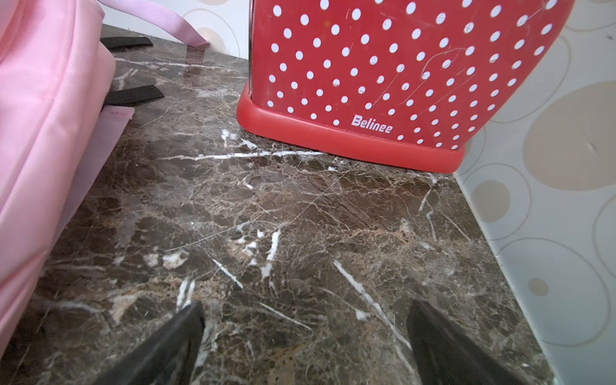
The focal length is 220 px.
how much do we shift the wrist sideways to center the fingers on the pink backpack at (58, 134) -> 14.3 centimeters left.
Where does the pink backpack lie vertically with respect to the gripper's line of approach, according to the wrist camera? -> 6.0 centimeters up.
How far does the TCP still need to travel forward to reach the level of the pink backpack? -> About 6.0 centimeters.
